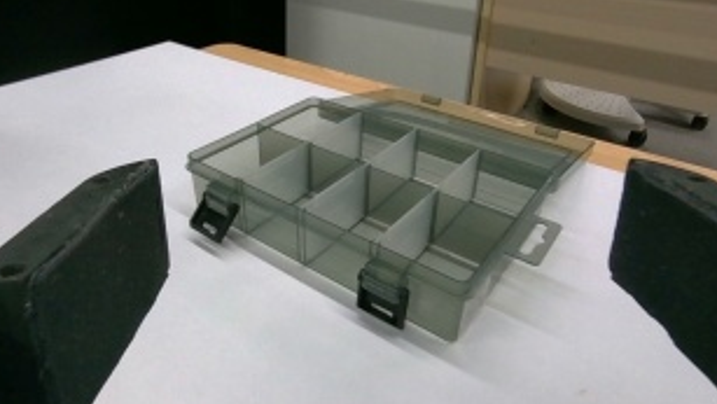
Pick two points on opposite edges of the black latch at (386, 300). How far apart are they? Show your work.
Physical span ≈ 2.6 cm
Endpoints: (358, 288), (405, 309)
Apparent span = √((405 − 358)² + (309 − 288)²) = 51 px
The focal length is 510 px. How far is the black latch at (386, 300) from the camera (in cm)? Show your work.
Distance = focal length × physical span ÷ apparent span = 510 × 2.6 ÷ 51 = 26.0 cm
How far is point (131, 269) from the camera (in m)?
0.079
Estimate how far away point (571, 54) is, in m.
1.362
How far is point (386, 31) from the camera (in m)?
1.639
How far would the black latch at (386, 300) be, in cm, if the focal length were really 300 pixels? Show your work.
Distance = focal length × physical span ÷ apparent span = 300 × 2.6 ÷ 51 = 15.3 cm
